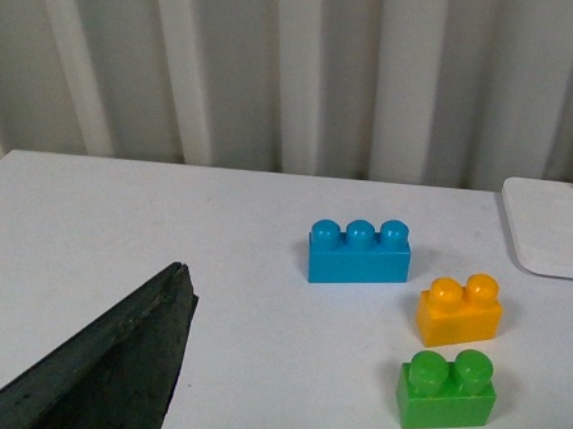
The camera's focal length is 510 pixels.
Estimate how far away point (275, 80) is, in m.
0.681
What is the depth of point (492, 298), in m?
0.423
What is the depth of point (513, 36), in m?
0.608
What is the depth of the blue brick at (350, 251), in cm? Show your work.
Actual size ≈ 9.5 cm
Edge pixels: (309, 251), (409, 251)
Apparent size = 409 - 309 = 100 px
Depth = focal length × actual size / apparent size = 510 × 9.5 / 100 = 48.5 cm
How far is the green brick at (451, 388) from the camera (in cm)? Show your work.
Actual size ≈ 7.0 cm
Edge pixels: (396, 390), (493, 387)
Apparent size = √((493 - 396)² + (390 - 387)²) = 97 px
Depth = focal length × actual size / apparent size = 510 × 7.0 / 97 = 36.8 cm
